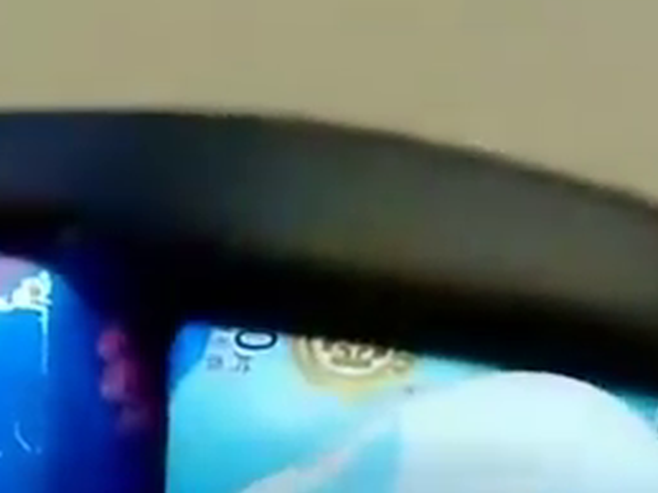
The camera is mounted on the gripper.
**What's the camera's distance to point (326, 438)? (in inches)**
Looking through the camera, point (326, 438) is about 3.0 in away.

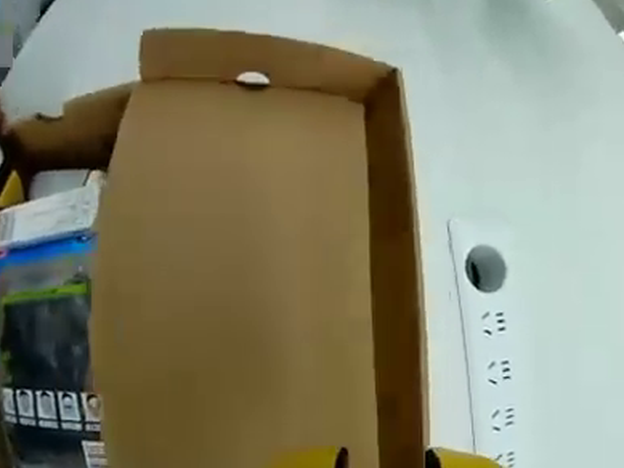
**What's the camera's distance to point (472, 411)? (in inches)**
Looking through the camera, point (472, 411) is about 8.6 in away.

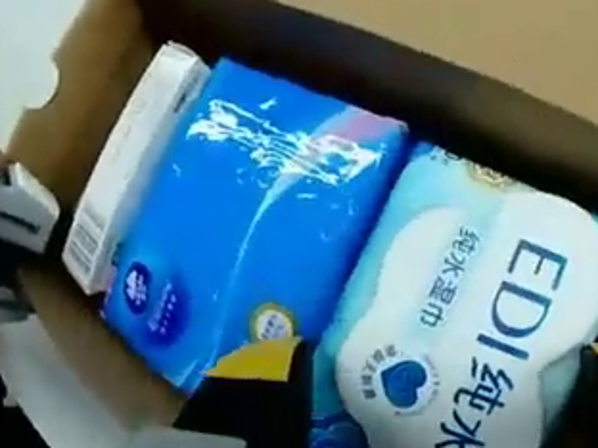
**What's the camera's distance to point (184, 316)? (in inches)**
Looking through the camera, point (184, 316) is about 6.0 in away.

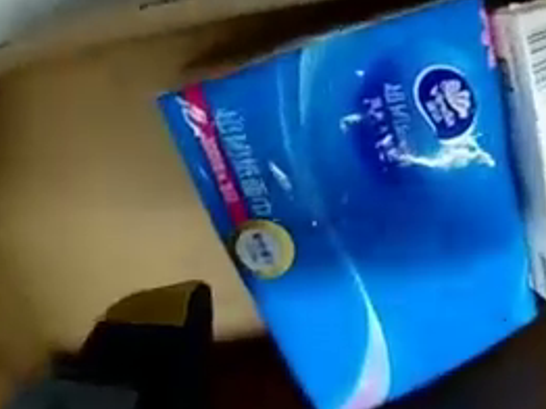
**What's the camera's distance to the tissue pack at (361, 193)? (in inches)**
Looking through the camera, the tissue pack at (361, 193) is about 4.6 in away.

